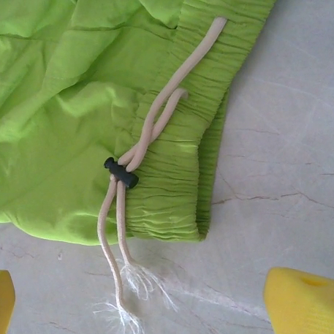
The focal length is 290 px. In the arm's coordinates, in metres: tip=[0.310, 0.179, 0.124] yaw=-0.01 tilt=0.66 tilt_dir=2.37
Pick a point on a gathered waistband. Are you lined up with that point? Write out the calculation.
Gathered waistband: pixel (180, 169)
Where the gripper would land, going straight down: (219, 224)
Error right in the picture ≈ -0.017 m
Error up in the picture ≈ 0.038 m
Picture right, in the arm's axes = (cos(yaw), sin(yaw)) = (cos(-0.01), sin(-0.01)) = (1.000, -0.010)
Picture up, in the arm's axes = (-sin(yaw), cos(yaw)) = (0.010, 1.000)
Move = error right × picture right + error up × picture up = -0.017 × (1.000, -0.010) + 0.038 × (0.010, 1.000) = (-0.017, 0.038) m
Target = tip + move = (0.310, 0.179) + (-0.017, 0.038) = (0.293, 0.217) m
Distance to move = √((-0.017)² + 0.038²) = 0.042 m
Lined up (within 0.02 m)? 0.042 ≥ 0.02, so no
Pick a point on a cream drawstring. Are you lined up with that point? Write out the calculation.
Cream drawstring: pixel (147, 132)
Where the gripper would land, going straight down: (219, 224)
Error right in the picture ≈ -0.033 m
Error up in the picture ≈ 0.060 m
Picture right, in the arm's axes = (cos(yaw), sin(yaw)) = (cos(-0.01), sin(-0.01)) = (1.000, -0.010)
Picture up, in the arm's axes = (-sin(yaw), cos(yaw)) = (0.010, 1.000)
Move = error right × picture right + error up × picture up = -0.033 × (1.000, -0.010) + 0.060 × (0.010, 1.000) = (-0.032, 0.060) m
Target = tip + move = (0.310, 0.179) + (-0.032, 0.060) = (0.278, 0.239) m
Distance to move = √((-0.032)² + 0.060²) = 0.068 m
Lined up (within 0.02 m)? 0.068 ≥ 0.02, so no
